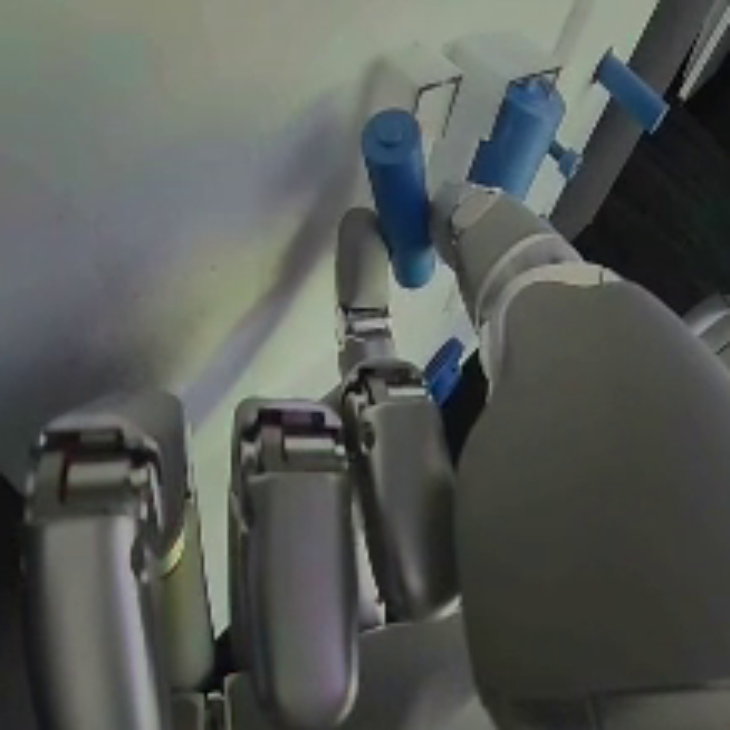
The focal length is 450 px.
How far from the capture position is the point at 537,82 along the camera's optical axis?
0.13 m

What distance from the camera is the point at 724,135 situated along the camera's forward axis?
203.4 centimetres

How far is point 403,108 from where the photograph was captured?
0.10 meters

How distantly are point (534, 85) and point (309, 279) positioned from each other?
0.287 ft

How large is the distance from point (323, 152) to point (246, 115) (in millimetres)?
29

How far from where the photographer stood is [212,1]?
0.219ft

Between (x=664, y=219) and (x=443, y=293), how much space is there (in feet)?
5.21

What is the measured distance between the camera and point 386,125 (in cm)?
10.2

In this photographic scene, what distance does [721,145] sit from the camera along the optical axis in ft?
6.81

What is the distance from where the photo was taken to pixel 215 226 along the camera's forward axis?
0.10 m

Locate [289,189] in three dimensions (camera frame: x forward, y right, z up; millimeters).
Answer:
(112, -20, 35)

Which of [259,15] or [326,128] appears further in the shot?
[326,128]

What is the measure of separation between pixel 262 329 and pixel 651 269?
4.729 feet

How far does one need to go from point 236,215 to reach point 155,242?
21 mm

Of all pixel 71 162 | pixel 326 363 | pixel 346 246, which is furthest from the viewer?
pixel 326 363

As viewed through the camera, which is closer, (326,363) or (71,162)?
(71,162)

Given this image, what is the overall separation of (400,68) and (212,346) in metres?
0.08

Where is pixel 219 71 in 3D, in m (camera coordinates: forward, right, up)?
(0.077, -0.029, 0.043)

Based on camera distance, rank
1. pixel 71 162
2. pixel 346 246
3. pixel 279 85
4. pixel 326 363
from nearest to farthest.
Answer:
pixel 71 162
pixel 279 85
pixel 346 246
pixel 326 363

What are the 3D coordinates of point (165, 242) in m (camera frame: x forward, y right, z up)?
(0.092, -0.043, 0.020)

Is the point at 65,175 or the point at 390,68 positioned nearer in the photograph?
the point at 65,175

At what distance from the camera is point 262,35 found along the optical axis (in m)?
0.08

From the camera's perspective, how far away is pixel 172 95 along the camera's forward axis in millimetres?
73
